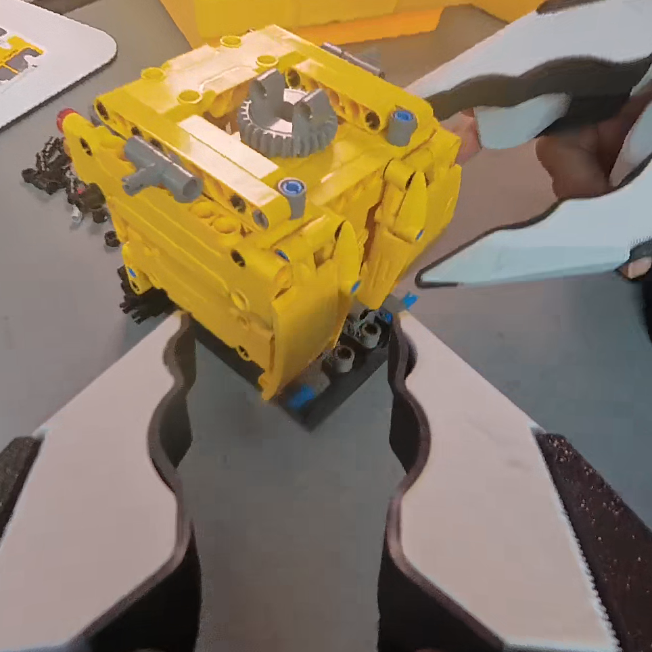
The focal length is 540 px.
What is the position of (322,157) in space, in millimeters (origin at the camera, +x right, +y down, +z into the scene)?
(-2, -48, 162)

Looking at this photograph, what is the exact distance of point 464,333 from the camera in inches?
10.13

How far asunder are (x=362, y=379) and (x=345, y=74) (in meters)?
0.115

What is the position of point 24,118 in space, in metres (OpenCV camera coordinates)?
(-0.178, -0.121, 0.323)

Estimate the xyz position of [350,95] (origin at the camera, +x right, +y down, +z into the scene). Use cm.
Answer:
(0.7, -6.9, 17.1)

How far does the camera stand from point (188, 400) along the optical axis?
0.218m

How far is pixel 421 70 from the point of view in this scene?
15.93 inches

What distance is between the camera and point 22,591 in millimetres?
63

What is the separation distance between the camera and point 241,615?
16.9cm

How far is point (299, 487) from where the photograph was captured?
20.0 cm

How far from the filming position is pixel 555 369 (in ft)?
0.818

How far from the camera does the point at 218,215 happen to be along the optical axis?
0.147 m

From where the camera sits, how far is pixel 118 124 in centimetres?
15.9
